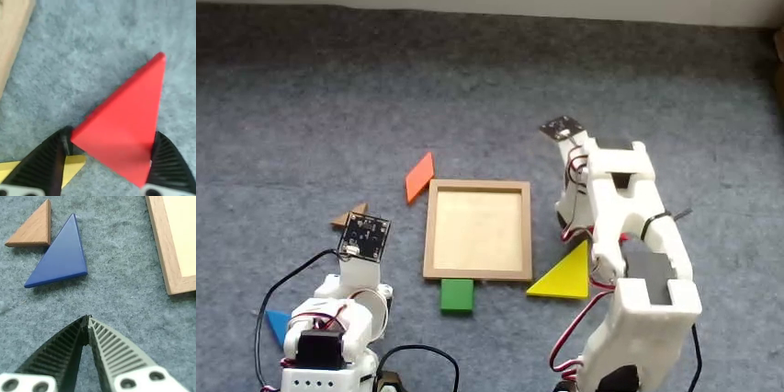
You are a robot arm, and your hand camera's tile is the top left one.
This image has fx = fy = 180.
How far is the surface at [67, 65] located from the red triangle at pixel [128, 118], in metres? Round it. 0.04
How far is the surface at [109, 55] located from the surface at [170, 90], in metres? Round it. 0.04
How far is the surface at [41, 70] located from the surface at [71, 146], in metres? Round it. 0.05
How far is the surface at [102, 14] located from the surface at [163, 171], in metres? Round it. 0.08
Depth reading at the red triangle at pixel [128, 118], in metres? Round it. 0.10
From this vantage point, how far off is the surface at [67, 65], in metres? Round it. 0.10
